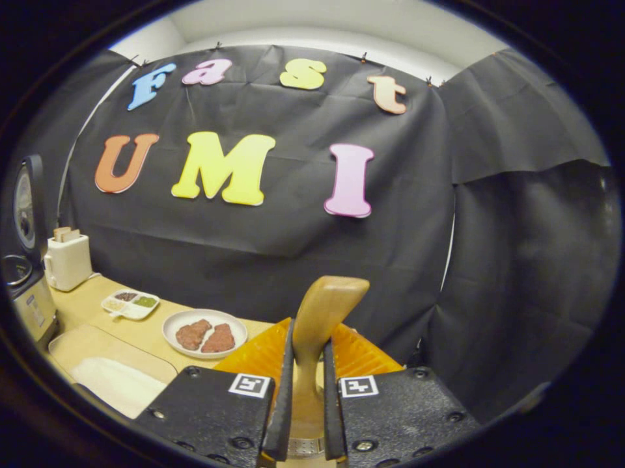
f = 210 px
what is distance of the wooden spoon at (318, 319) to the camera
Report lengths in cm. 9.6 centimeters
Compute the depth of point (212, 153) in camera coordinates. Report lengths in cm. 61.8 centimeters
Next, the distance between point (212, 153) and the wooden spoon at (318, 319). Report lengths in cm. 72.9 centimeters
